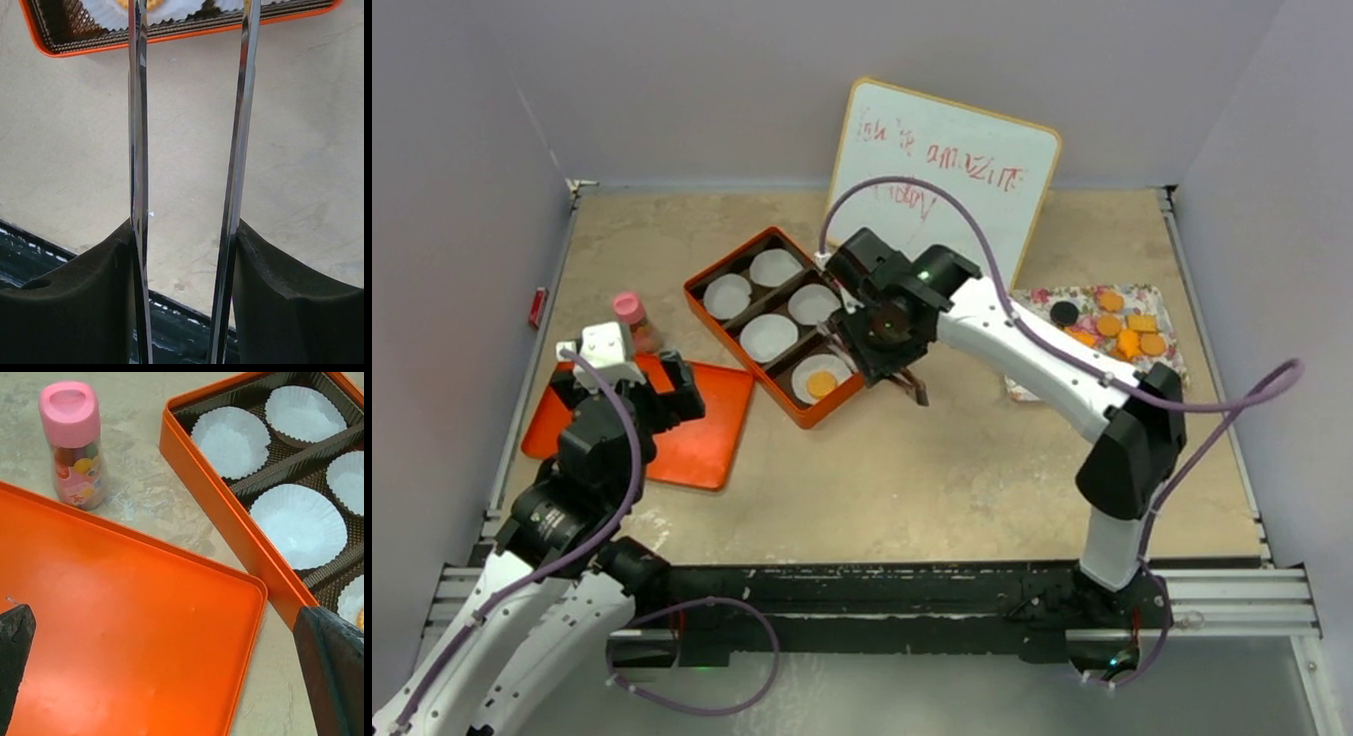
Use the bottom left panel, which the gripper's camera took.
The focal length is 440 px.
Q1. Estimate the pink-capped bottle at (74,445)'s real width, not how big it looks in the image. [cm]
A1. My estimate is 3.6 cm.

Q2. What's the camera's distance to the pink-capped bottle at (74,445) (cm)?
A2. Close to 32.8 cm.

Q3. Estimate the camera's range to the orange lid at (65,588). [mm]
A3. Looks like 372 mm.

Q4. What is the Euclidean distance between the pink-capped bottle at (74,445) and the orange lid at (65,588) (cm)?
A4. About 12.2 cm.

